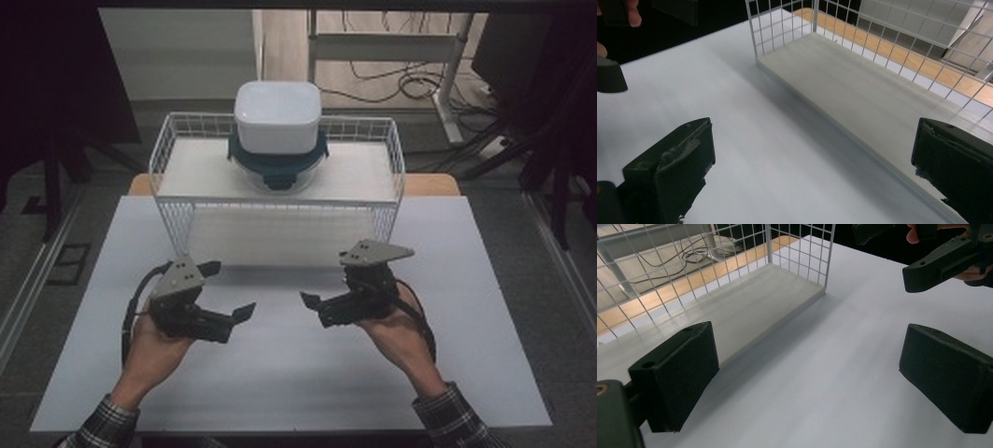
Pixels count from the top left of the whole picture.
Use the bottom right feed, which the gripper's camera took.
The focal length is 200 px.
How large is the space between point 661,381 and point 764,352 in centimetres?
23.8

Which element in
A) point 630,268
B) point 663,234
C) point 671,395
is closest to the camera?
point 671,395

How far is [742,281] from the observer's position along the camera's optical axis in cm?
40.4

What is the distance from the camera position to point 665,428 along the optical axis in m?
0.07

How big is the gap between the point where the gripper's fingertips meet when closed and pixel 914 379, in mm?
51

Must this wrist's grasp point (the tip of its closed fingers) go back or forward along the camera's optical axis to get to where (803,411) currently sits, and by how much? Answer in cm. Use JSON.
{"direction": "forward", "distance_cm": 12.6}

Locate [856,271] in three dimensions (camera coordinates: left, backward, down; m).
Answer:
(-0.141, -0.468, -0.151)

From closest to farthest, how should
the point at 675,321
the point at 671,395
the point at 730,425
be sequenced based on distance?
the point at 671,395 < the point at 730,425 < the point at 675,321

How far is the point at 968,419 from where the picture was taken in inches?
2.58

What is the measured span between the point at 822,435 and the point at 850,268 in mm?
386

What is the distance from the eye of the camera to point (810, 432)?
0.723 ft

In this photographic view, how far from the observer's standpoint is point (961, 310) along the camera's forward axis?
0.37 meters

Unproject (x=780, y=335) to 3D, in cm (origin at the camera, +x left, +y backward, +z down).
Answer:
(2.3, -32.2, -0.1)

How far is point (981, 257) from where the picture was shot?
0.13 m

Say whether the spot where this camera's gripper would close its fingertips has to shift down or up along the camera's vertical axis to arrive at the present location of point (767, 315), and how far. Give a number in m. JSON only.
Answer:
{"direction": "up", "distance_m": 0.037}

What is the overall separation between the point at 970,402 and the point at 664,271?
6.985 feet

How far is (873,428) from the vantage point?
224 millimetres

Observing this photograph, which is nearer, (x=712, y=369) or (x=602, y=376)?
(x=712, y=369)

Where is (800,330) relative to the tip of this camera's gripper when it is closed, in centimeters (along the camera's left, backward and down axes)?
(0.0, -22.0, -1.2)

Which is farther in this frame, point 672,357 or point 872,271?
point 872,271

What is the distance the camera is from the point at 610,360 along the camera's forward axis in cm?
26.4

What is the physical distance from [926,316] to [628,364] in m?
0.47

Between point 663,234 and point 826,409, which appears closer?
point 826,409

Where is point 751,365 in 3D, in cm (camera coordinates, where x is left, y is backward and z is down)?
(6.0, -28.2, 4.1)

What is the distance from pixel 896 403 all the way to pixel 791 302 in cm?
22.2

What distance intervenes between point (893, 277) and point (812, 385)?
33.6 cm

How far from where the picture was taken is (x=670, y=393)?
65 millimetres
